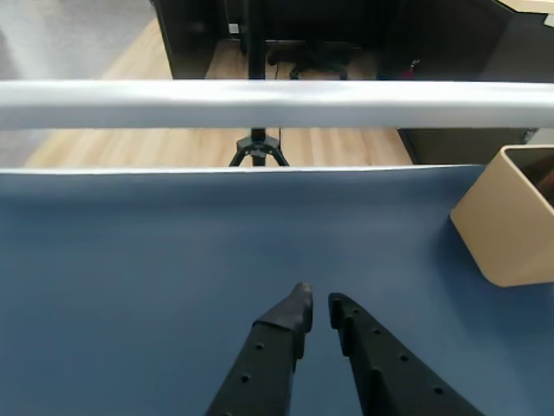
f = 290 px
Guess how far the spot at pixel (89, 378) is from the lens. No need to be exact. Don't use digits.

two hundred one millimetres

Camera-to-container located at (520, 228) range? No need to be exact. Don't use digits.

two hundred three millimetres

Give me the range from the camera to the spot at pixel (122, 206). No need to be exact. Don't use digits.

two hundred seventy-one millimetres

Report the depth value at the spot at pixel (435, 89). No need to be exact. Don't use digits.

two hundred sixty-one millimetres

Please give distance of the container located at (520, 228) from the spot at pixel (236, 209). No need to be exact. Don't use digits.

two hundred seventeen millimetres

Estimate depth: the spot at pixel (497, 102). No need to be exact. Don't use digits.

two hundred fifty-six millimetres

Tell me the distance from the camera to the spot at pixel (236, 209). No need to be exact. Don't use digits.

two hundred seventy-one millimetres

